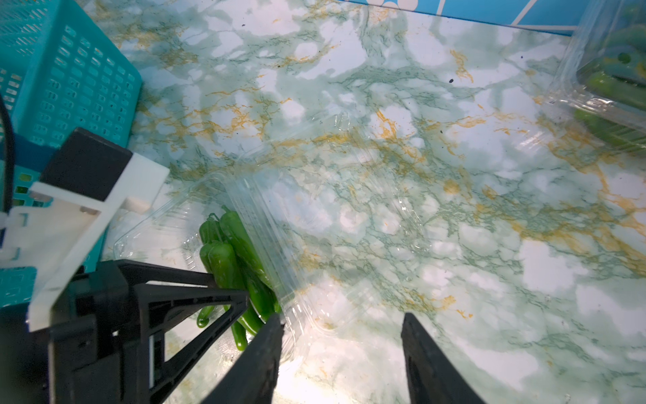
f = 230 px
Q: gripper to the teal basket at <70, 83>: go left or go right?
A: left
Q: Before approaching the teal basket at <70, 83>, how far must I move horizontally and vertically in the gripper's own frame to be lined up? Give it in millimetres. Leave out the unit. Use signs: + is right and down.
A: [-262, -83]
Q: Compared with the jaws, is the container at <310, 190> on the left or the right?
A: left
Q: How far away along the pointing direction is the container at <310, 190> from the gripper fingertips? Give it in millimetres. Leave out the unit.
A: 162
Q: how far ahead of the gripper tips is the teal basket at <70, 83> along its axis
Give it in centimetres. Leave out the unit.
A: 18.0
